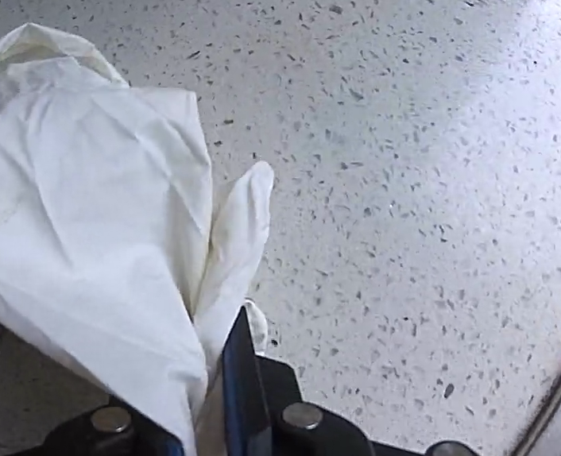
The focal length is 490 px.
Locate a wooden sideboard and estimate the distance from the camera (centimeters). I can't see the wooden sideboard here.
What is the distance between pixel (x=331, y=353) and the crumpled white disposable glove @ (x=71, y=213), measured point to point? 9.1 cm
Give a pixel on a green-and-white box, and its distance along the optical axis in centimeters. I can't see the green-and-white box here.
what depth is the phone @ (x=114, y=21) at I'd need a view that shows the phone, and this one doesn't.
